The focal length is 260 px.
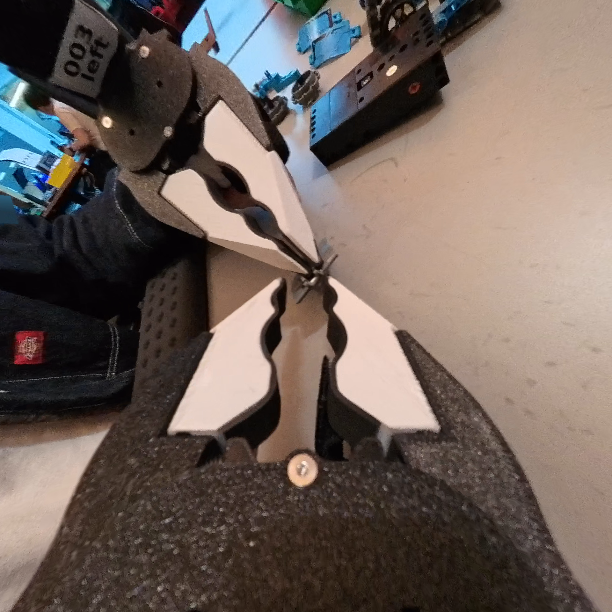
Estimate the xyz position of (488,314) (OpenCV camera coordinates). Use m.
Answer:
(0.088, 0.004, 0.123)

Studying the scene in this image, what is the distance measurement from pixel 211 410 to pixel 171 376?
19 millimetres

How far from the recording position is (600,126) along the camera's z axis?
0.125 m

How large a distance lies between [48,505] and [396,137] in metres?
0.432

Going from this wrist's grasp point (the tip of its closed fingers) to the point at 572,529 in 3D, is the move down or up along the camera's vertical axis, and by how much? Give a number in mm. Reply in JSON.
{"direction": "down", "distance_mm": 91}

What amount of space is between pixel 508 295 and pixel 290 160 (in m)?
0.248

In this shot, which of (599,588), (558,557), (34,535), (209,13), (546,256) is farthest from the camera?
(209,13)

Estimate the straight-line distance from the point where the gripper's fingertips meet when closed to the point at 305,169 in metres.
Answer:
0.160

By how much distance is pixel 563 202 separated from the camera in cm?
12.2

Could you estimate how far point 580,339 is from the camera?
10.2cm

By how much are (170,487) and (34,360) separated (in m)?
0.339

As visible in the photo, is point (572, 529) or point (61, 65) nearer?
point (572, 529)

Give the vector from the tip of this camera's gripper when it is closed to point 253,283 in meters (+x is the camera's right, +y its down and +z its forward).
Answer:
(-0.048, -0.006, 0.085)

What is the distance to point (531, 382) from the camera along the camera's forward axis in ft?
0.348

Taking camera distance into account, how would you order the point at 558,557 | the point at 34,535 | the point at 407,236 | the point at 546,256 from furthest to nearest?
the point at 34,535
the point at 407,236
the point at 546,256
the point at 558,557

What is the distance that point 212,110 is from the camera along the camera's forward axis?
140mm

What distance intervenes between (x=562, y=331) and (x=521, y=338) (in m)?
0.014

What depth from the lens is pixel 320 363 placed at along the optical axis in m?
0.167

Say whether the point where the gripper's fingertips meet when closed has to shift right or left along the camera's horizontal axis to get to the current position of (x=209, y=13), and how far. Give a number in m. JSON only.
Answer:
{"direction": "left", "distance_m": 0.384}

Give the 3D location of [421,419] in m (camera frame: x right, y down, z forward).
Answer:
(0.029, 0.029, 0.065)

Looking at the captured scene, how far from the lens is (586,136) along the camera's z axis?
12.7cm

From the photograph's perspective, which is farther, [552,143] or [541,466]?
[552,143]

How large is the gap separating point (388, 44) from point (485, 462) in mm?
267

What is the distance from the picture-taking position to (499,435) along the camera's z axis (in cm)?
6.1

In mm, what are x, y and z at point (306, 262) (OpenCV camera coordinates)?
(0, -25, 147)

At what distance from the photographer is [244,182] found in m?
0.141

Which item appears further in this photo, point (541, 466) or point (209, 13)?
point (209, 13)
